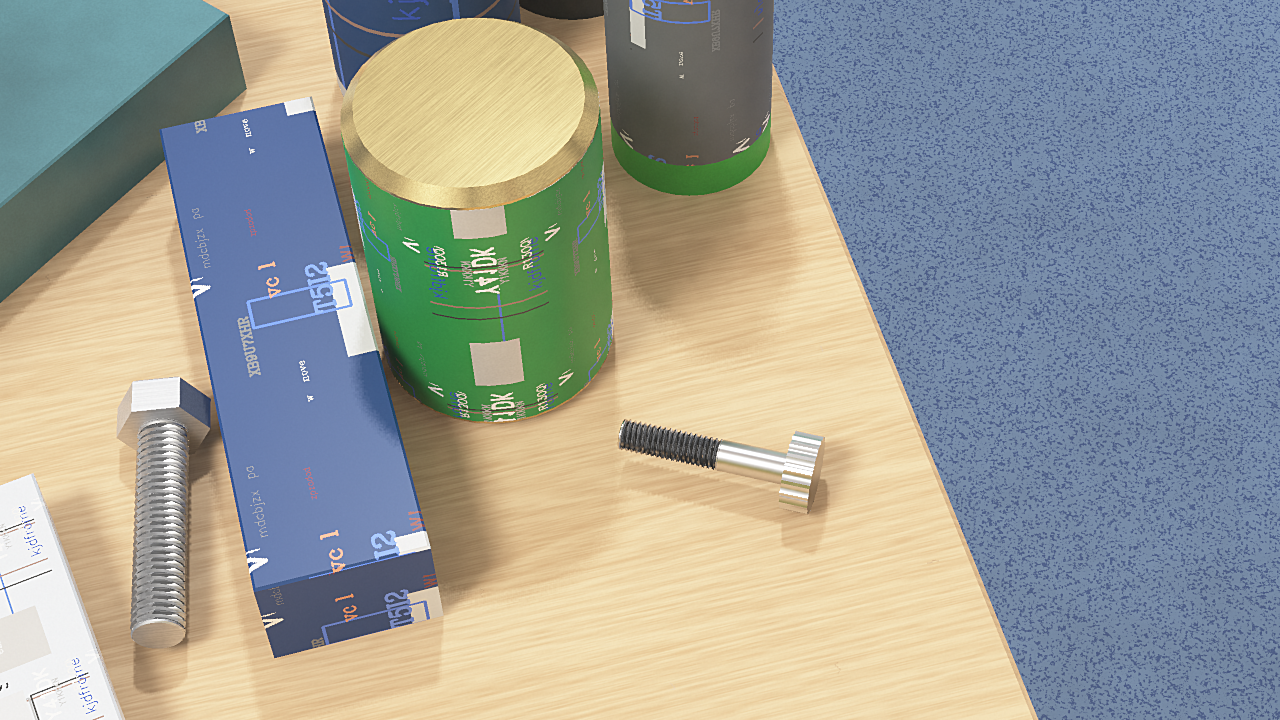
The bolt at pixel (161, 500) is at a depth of 26.7 in.
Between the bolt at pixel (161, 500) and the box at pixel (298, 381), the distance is 2.1 in.
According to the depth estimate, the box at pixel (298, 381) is 26.8 in from the camera.
